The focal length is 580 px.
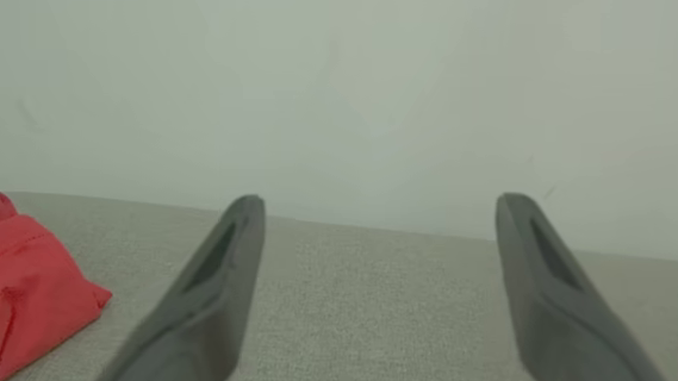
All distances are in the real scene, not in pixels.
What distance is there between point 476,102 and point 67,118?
1.482 ft

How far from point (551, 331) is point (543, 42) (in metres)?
0.591

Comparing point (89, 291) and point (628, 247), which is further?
point (628, 247)

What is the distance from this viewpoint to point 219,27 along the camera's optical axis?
0.614 metres

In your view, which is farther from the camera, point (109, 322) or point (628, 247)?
point (628, 247)

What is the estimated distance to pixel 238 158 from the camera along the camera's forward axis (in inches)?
25.94

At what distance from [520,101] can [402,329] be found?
1.216ft

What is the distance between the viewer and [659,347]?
0.361 meters

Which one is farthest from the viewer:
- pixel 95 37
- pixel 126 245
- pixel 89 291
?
pixel 95 37

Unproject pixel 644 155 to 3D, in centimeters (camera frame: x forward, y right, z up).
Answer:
(64.6, 35.6, 4.1)

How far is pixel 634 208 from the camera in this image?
0.667 m

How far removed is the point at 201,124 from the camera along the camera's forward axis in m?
0.647

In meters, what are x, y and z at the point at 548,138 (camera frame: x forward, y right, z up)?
(0.643, 0.241, 0.059)

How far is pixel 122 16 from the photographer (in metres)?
0.613

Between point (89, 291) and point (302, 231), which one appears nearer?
point (89, 291)

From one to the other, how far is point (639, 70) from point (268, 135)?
418 mm

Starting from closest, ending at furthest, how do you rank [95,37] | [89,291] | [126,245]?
[89,291] < [126,245] < [95,37]

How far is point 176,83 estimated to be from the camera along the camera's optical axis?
2.079 ft

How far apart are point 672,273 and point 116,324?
1.484ft

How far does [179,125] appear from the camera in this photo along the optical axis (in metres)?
0.649

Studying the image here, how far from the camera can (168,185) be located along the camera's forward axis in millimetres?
671

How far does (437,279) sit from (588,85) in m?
0.341

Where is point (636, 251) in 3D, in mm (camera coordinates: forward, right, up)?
(684, 369, -76)
